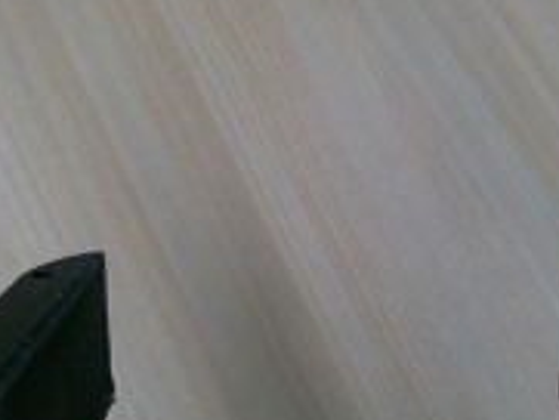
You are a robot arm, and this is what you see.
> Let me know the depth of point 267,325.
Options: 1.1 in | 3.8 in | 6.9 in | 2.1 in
6.9 in
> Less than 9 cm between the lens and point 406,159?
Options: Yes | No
No
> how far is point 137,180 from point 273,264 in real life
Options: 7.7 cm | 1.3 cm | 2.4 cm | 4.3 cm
4.3 cm
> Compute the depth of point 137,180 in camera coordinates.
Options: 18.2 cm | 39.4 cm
18.2 cm
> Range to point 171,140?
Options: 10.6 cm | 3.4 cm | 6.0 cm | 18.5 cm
18.5 cm
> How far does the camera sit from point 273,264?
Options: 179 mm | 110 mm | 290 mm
179 mm
